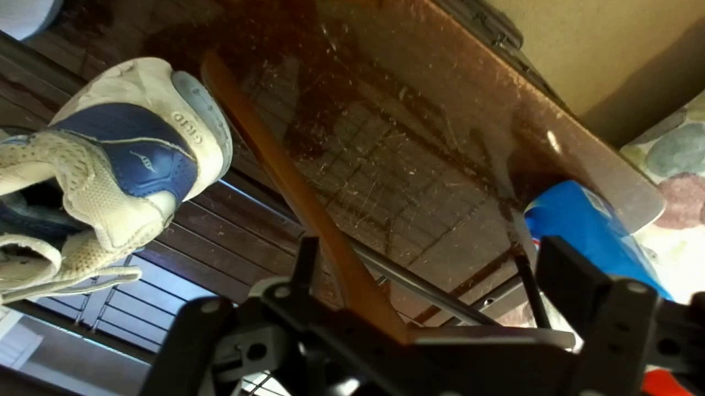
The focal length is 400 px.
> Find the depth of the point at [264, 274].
roughly 53.6 cm
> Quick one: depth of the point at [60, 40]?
roughly 38.7 cm
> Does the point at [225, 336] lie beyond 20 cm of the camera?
nope
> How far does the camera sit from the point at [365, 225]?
roughly 48.7 cm
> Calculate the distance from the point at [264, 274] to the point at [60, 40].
roughly 33.4 cm
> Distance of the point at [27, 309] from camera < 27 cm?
nope
